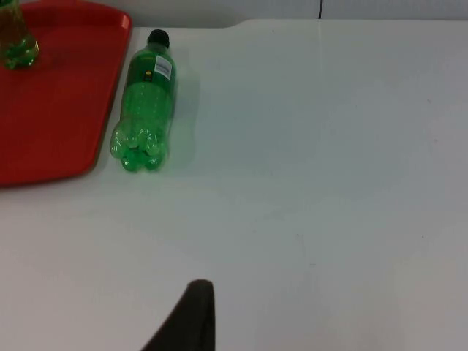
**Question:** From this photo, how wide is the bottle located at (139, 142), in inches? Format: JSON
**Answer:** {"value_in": 2.3}

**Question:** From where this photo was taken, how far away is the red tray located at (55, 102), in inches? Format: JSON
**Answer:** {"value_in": 23.4}

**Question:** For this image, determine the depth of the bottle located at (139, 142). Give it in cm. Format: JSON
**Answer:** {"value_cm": 48.7}

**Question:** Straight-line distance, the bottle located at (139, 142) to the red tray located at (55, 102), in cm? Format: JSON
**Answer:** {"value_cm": 18.2}

